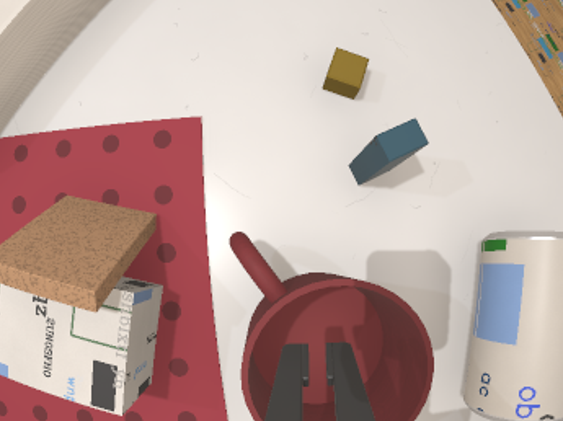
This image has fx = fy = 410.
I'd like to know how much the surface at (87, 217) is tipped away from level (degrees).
62
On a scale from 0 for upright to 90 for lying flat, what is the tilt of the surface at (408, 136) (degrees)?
90
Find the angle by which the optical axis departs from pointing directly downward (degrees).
7
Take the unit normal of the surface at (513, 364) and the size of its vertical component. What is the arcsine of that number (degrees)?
40
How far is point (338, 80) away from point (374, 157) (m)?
0.064
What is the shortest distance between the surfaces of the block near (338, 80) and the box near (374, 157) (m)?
0.038
